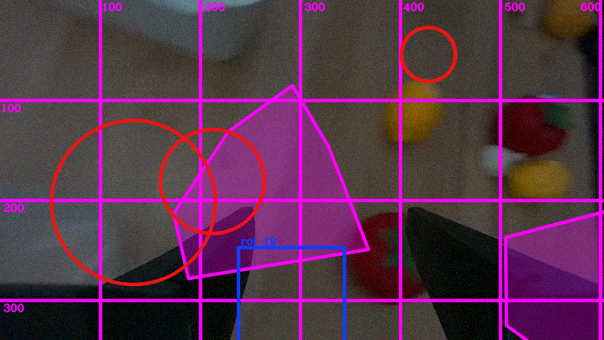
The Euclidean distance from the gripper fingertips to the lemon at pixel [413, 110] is 20.3 centimeters.
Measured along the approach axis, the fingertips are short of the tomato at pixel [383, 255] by 8.6 centimeters.
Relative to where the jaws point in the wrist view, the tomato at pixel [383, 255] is 7.3 centimeters down.
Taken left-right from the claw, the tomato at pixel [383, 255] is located 4.5 centimeters to the right.
